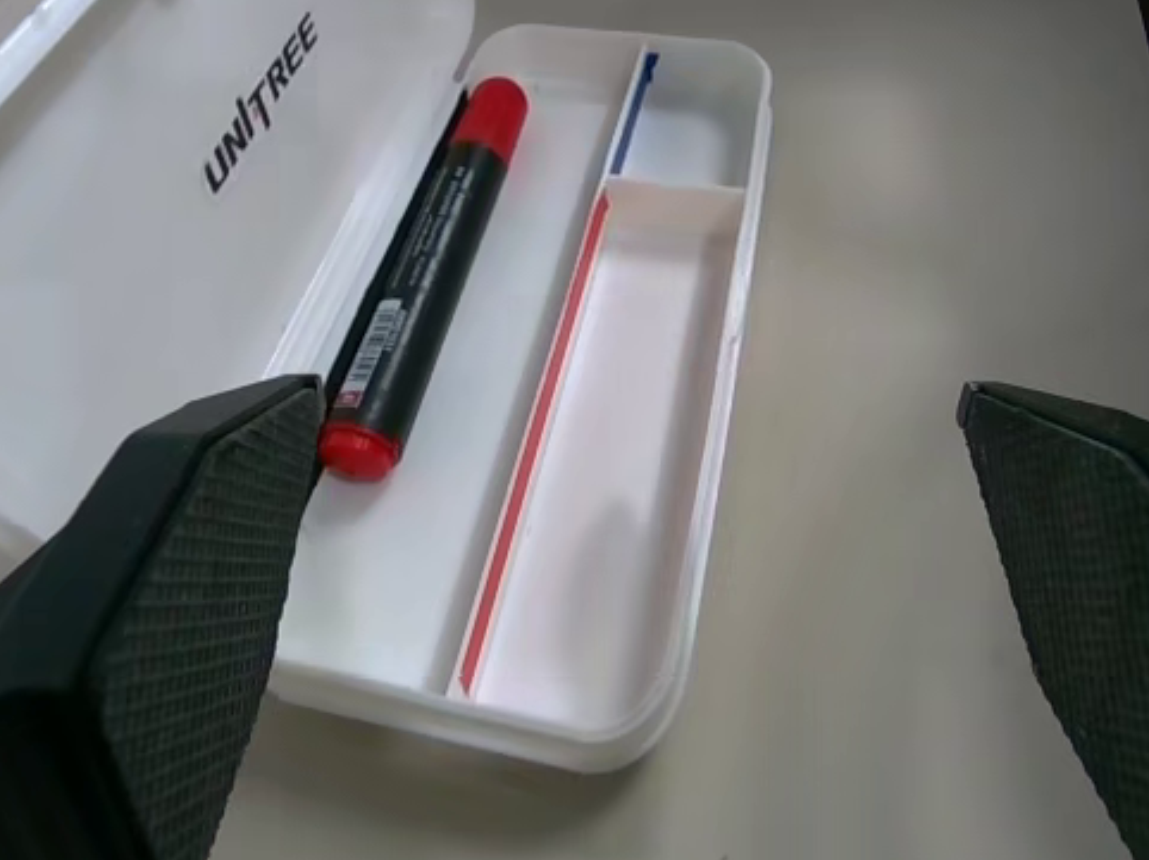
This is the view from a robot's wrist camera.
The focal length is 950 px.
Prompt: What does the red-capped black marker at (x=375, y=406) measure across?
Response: The red-capped black marker at (x=375, y=406) measures 1.7 cm across.

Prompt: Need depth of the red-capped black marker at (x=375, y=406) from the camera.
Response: The red-capped black marker at (x=375, y=406) has a depth from the camera of 19.3 cm.

